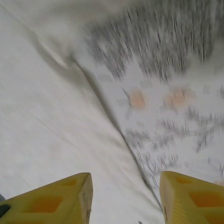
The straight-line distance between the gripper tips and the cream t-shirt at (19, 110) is 148 mm.
